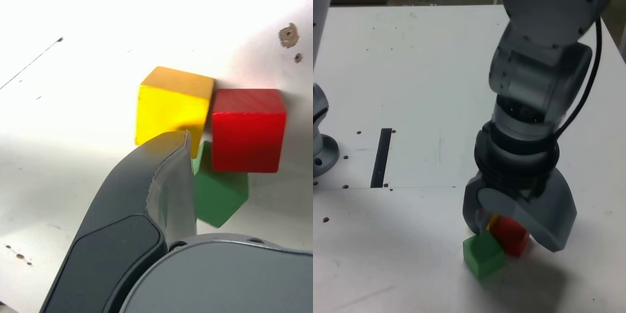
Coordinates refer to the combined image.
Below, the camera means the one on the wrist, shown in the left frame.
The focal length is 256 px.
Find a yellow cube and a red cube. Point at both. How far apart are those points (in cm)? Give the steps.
Yellow cube: at (173, 107), depth ≈ 14.0 cm
Red cube: at (249, 129), depth ≈ 14.0 cm
Gap across the image ≈ 4.3 cm
Depth gap = 14.0 - 14.0 = 0.0 cm
Straight-line distance = sqrt(gap across the image^2 + depth gap^2) = sqrt(4.3^2 + 0.0^2) = 4.3 cm
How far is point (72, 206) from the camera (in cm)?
26.3
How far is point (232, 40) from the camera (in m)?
0.154
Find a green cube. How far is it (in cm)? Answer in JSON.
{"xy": [219, 193], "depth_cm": 16.9}
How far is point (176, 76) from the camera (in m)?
0.157
